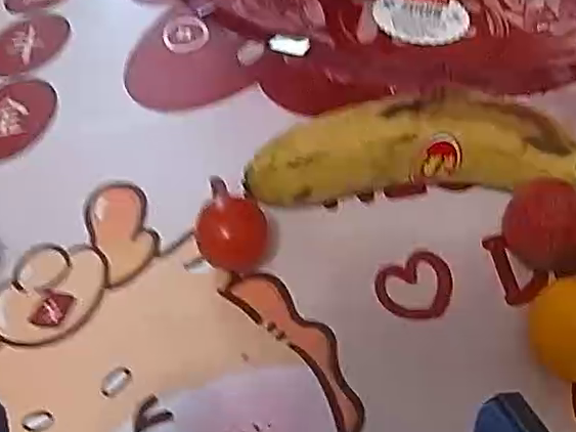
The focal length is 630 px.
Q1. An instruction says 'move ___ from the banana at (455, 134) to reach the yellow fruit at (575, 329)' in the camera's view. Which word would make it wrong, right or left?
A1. left

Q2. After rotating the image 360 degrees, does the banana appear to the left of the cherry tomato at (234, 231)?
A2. no

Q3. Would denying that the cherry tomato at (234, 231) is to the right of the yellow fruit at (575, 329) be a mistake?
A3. no

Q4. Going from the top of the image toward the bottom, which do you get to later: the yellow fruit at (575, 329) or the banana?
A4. the yellow fruit

